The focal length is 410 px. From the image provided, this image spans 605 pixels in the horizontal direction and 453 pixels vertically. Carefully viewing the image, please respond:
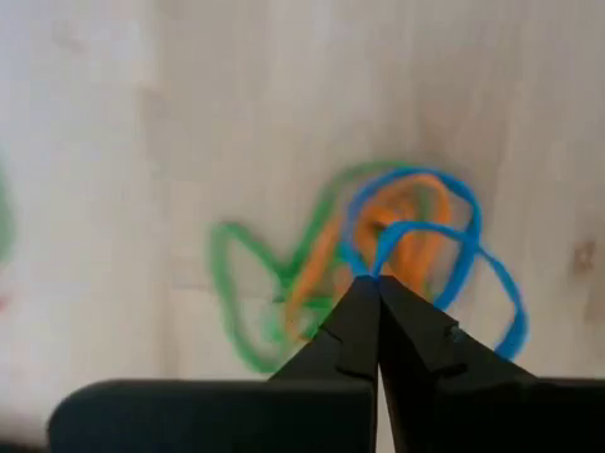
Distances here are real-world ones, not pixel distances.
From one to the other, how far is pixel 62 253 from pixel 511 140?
20.7cm

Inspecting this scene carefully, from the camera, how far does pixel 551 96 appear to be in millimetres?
141

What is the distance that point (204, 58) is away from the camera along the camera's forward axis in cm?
16.3

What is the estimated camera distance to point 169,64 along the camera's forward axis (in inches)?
6.57

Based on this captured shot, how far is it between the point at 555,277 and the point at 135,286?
0.189 metres

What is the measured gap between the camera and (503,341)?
0.172 meters

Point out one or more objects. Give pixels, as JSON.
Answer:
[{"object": "blue rubber band", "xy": [464, 253]}]

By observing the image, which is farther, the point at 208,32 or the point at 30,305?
the point at 30,305

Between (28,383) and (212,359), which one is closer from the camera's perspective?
(212,359)

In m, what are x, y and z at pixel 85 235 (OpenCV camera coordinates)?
(-0.101, 0.005, 0.199)

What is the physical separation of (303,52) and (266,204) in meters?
0.062

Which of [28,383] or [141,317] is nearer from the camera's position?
[141,317]

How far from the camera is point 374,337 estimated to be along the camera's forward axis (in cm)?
7.0

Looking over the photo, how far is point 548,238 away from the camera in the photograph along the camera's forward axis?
15.5cm

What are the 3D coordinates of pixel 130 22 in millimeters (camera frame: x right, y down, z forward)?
(-67, -80, 165)

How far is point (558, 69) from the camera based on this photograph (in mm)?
138

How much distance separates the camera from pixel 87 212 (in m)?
0.195

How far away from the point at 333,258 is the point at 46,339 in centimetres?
16.5
